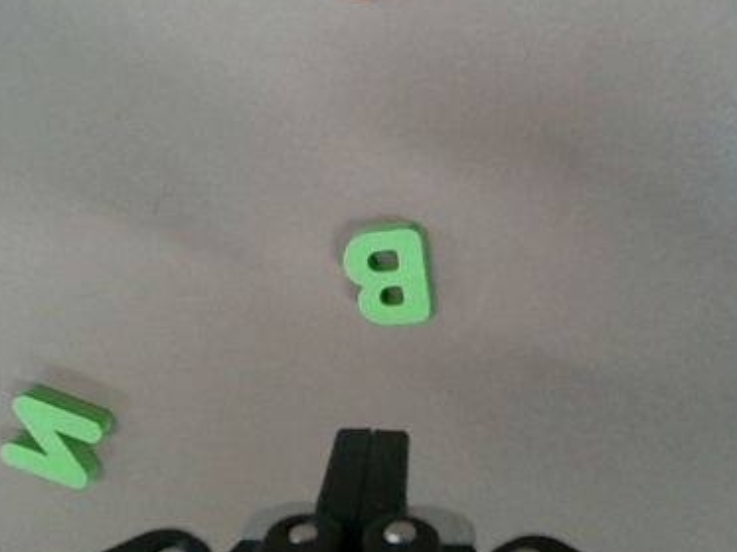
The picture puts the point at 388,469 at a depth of 14.6 cm.
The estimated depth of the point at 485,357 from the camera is 25.5 cm.
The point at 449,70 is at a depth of 22.2 cm.
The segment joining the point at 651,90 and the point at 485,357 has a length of 10.0 cm.
